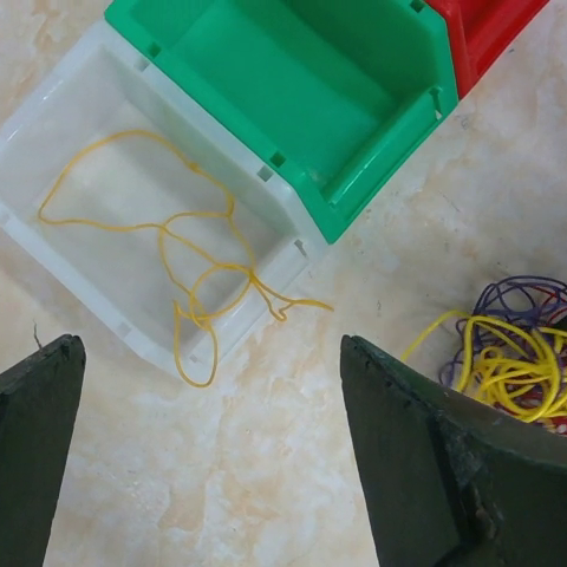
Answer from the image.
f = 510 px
Which side of the frame, right or left, holds the red bin at (x=484, y=36)?
Right.
If the white plastic bin at (x=106, y=95) were slid sideways to the farther side edge of the photo, which edge would it reach, left or right?
Right.
